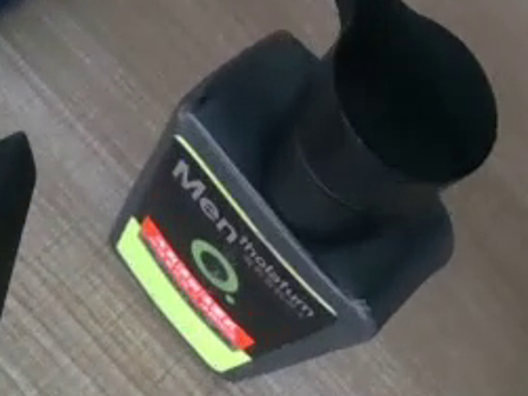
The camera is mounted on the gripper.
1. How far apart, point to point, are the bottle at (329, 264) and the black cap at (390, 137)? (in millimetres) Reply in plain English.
roughly 36 millimeters
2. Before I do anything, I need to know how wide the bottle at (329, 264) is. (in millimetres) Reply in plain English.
Looks like 60 millimeters.
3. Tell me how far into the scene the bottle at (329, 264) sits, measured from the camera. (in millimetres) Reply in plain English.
I'd say 135 millimeters.
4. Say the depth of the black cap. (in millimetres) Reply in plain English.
108 millimeters.
